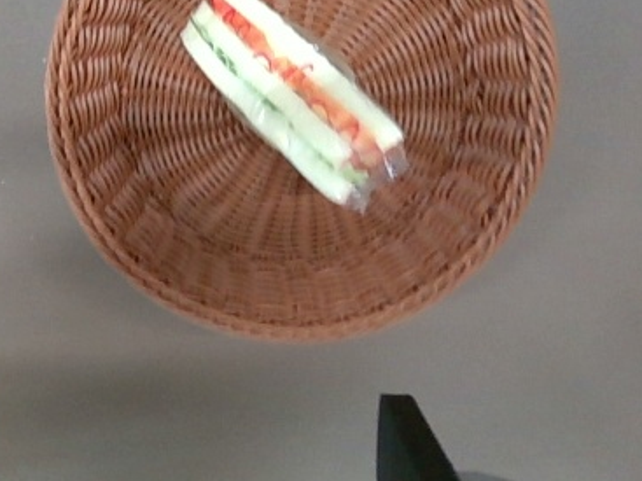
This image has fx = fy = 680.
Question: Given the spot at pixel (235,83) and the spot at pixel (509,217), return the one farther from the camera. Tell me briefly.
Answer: That's the spot at pixel (509,217).

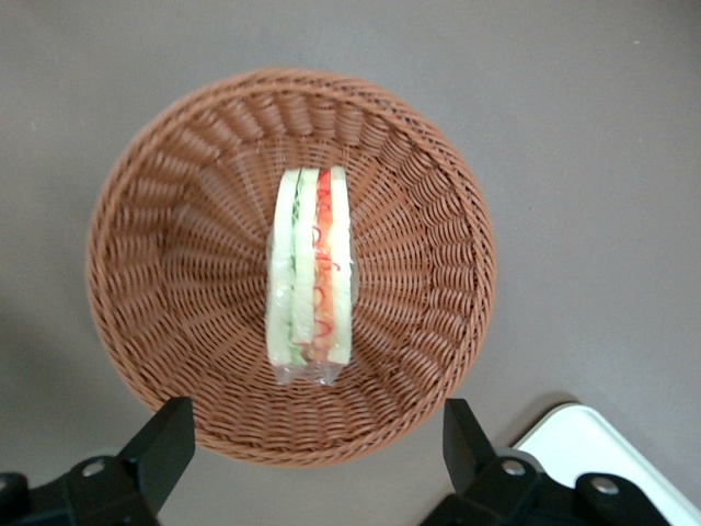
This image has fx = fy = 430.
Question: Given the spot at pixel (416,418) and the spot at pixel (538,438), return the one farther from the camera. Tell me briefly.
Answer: That's the spot at pixel (538,438).

